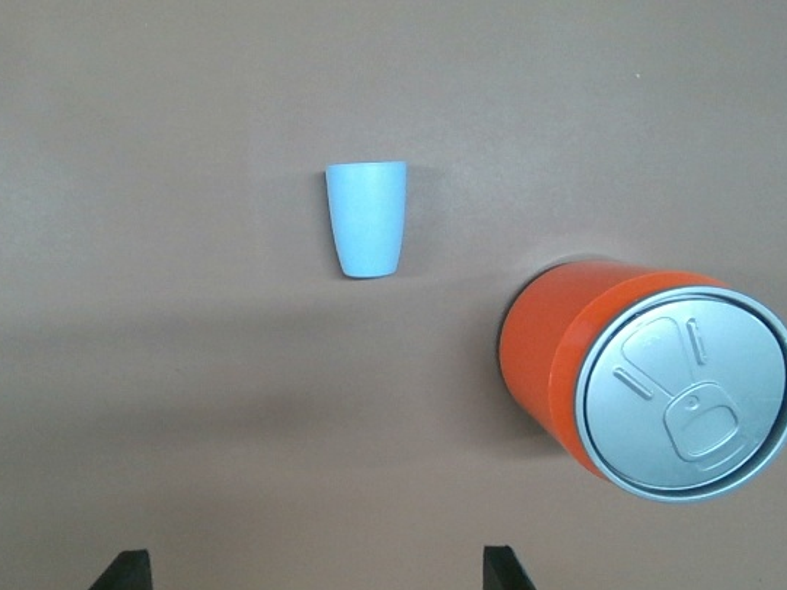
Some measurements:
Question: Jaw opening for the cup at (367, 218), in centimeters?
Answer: I'd estimate 6.9 centimeters.

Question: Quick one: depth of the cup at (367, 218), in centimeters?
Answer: About 50.2 centimeters from the camera.

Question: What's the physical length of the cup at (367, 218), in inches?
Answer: About 4.2 inches, I think.

